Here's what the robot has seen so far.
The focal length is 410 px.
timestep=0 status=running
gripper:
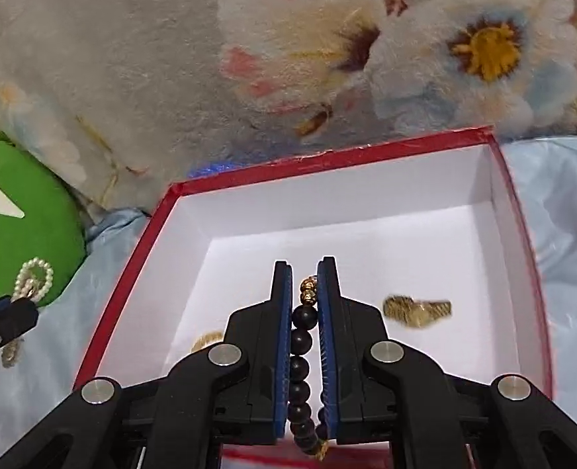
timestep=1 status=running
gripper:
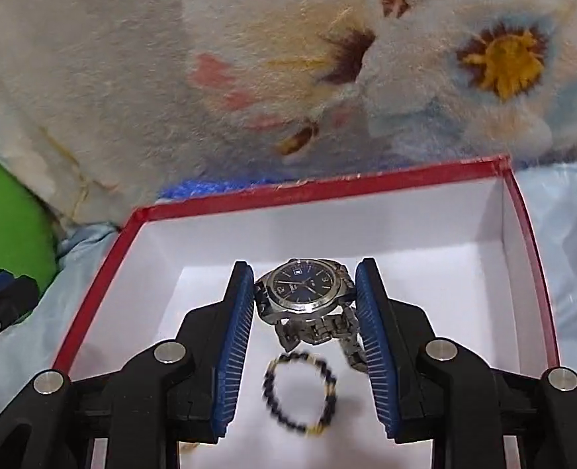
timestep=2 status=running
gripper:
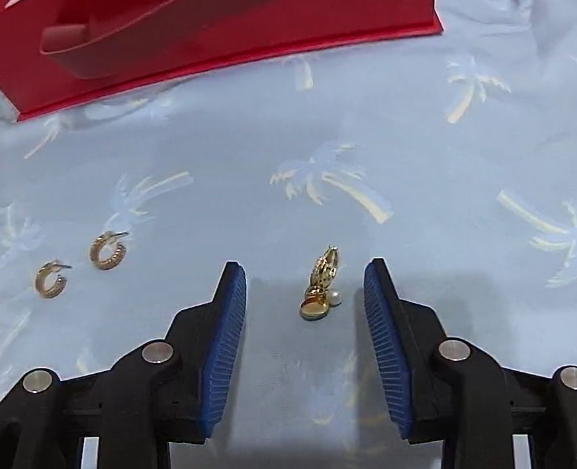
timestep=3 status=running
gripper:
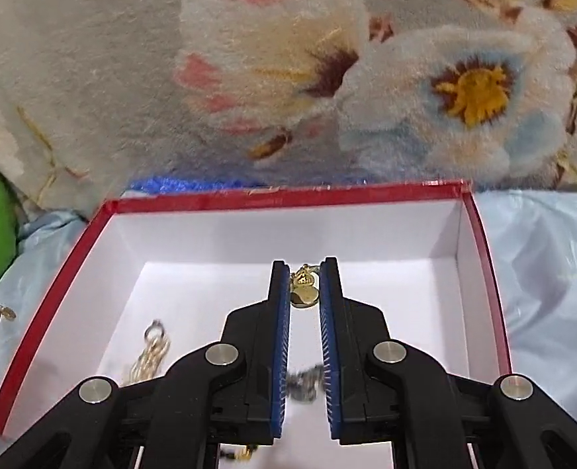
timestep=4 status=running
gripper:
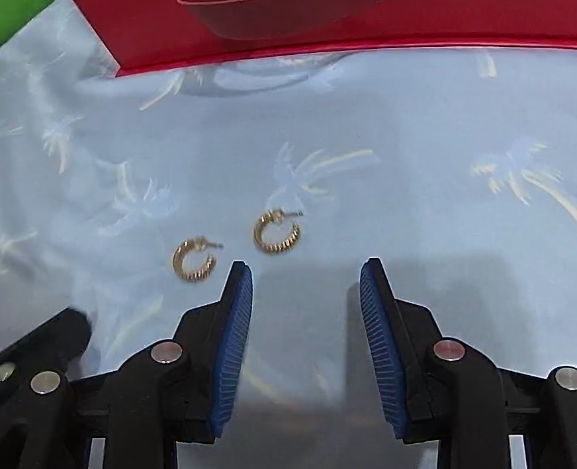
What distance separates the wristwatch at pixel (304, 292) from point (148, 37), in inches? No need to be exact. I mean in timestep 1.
11
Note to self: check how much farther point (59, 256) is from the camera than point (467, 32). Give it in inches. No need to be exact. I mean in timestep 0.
10
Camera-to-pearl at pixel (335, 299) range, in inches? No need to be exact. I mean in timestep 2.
5
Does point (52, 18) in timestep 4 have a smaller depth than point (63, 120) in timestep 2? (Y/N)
N.
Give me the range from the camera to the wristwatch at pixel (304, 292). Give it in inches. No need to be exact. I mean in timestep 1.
5
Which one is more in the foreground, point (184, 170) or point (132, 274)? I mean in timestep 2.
point (132, 274)
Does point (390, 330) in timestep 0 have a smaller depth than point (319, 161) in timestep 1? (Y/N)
Y.
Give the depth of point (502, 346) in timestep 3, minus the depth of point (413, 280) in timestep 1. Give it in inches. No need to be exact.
-5
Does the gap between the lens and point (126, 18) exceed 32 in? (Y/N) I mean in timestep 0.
N.
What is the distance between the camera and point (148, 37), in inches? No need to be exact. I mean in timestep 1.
12
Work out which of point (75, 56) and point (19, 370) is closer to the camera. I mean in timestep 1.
point (75, 56)
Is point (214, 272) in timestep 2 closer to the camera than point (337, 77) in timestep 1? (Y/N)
Y.
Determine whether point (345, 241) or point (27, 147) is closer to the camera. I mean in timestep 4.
point (345, 241)
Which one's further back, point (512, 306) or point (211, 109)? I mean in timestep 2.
point (211, 109)
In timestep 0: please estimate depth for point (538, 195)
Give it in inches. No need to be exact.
13
